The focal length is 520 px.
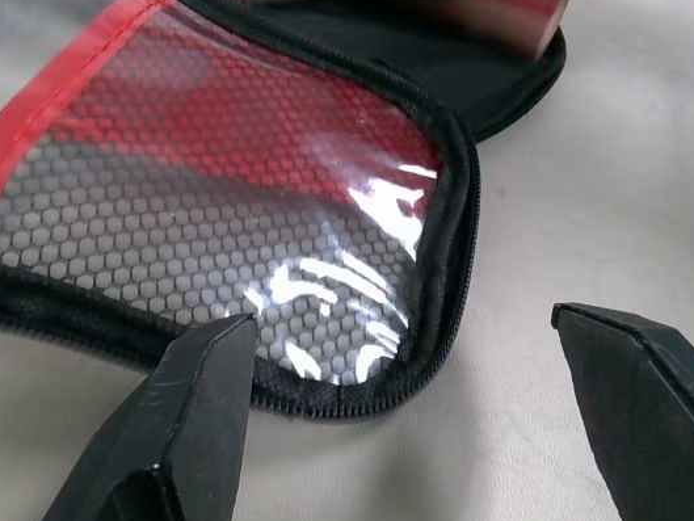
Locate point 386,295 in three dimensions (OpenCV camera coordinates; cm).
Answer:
(1.0, 0.9, 13.2)

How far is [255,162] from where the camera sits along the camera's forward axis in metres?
0.139

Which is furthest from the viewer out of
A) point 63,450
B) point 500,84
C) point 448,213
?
point 500,84

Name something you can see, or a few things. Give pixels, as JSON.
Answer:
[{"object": "clear honeycomb window", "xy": [249, 201]}]

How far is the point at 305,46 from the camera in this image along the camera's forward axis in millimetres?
165

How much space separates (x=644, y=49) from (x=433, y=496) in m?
0.224

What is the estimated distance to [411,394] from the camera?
0.400 feet

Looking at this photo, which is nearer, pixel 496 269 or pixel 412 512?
pixel 412 512

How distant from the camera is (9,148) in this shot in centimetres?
11.5

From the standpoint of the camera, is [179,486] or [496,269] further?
[496,269]

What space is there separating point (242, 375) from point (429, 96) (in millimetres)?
112

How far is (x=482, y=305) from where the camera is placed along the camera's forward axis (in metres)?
0.145

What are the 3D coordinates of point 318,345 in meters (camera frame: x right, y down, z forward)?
(-0.007, 0.020, 0.119)

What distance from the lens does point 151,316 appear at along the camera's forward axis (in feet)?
0.342

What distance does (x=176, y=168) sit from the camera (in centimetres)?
12.9

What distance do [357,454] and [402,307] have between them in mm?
37

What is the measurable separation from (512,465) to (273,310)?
0.221 feet

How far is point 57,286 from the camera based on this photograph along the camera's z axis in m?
0.099
